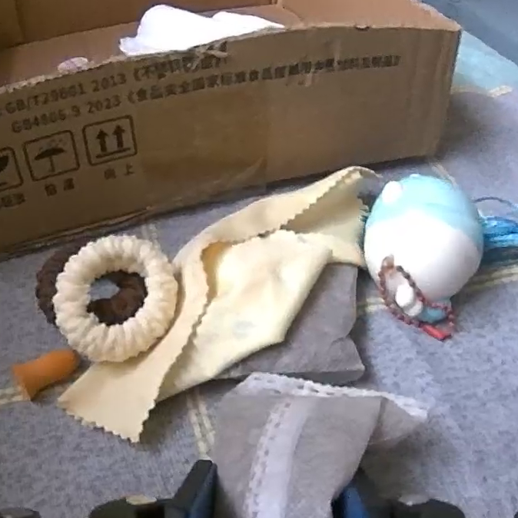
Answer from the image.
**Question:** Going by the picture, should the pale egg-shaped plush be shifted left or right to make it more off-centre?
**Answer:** right

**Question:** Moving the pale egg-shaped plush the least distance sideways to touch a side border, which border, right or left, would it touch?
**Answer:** right

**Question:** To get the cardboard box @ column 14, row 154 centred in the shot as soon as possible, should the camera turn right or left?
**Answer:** left

